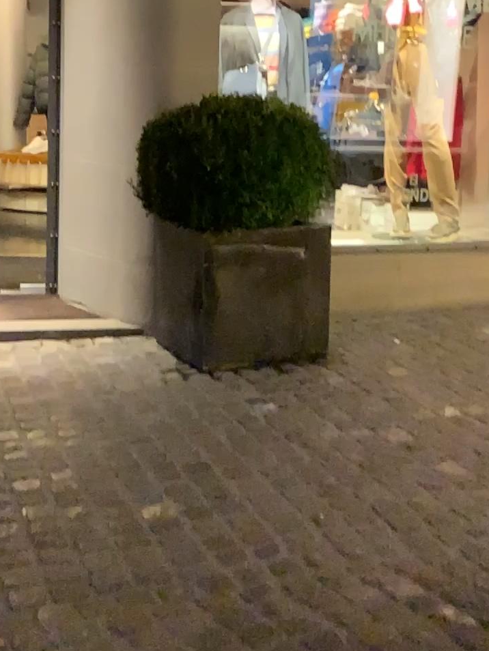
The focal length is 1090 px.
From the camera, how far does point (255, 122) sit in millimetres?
4349

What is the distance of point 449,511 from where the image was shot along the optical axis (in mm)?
3189

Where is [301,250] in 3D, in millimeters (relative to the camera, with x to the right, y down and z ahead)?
(239, -319, 4569)

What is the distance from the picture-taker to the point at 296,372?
14.9 ft

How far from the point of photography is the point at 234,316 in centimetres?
448

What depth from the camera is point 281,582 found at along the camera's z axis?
9.04 ft

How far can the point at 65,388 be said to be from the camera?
4.32 meters

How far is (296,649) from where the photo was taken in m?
2.45

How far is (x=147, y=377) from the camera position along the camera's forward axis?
14.8 ft

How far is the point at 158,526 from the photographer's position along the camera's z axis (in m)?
3.07
